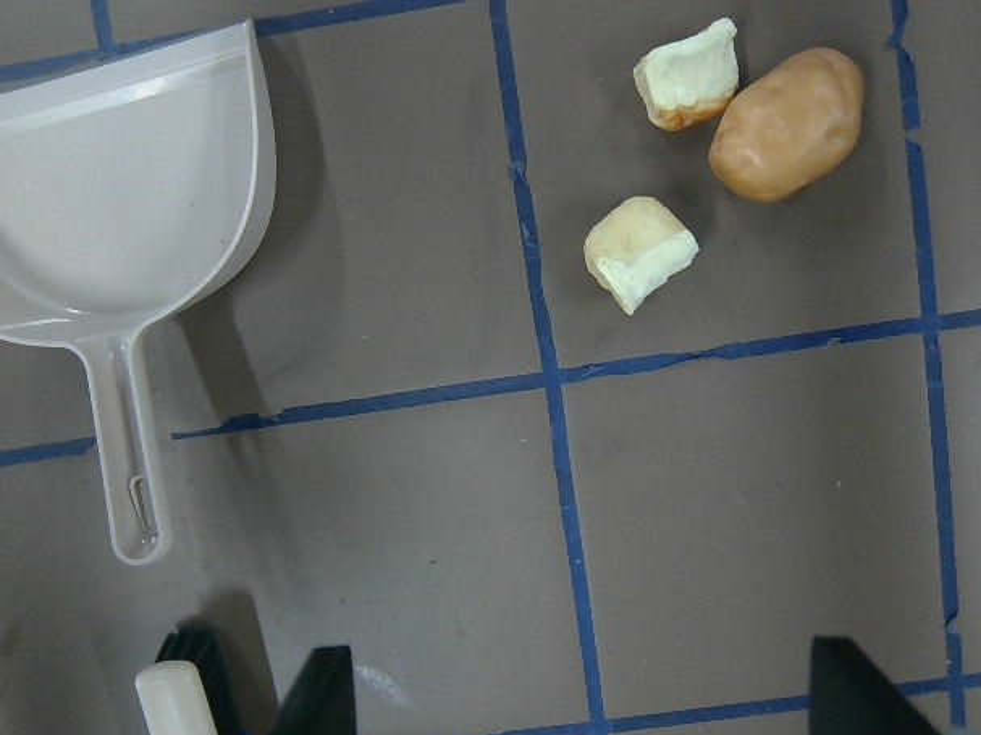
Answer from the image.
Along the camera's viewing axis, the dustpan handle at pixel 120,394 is 42 centimeters out.
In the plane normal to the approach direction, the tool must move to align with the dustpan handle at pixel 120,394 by 23 centimeters to the left and 3 centimeters up.
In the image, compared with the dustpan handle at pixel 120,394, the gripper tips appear lower.
